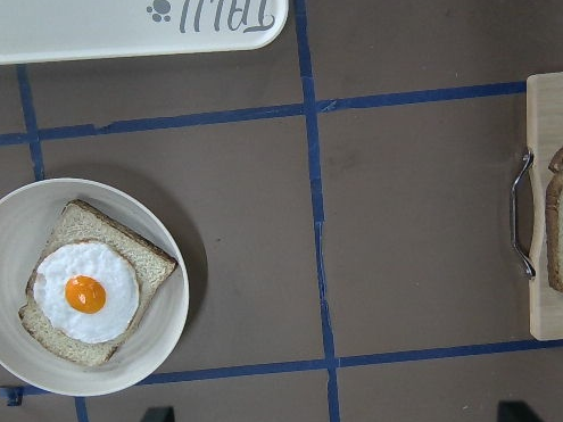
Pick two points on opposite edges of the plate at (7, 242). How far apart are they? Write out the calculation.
Physical size ≈ 19.6 cm
Edges: (75, 179), (75, 395)
Apparent size = 395 - 179 = 216 px
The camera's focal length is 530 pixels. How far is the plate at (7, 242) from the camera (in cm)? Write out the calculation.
Depth = focal length × physical size / apparent size = 530 × 19.6 / 216 = 48.1 cm
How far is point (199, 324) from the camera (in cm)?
49.5
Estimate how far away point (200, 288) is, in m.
0.49
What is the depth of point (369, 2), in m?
0.45
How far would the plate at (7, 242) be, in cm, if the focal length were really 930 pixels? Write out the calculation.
Depth = focal length × physical size / apparent size = 930 × 19.6 / 216 = 84.4 cm
